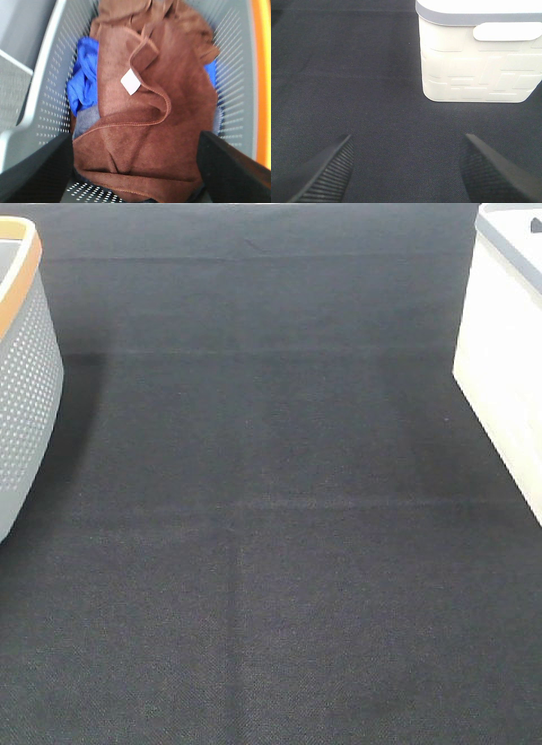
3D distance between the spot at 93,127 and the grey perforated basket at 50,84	8.2 centimetres.
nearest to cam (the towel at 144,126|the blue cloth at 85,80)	The towel.
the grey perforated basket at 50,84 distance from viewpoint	28.8 centimetres.
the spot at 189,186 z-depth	27.8 centimetres.
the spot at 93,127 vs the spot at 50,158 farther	The spot at 93,127.
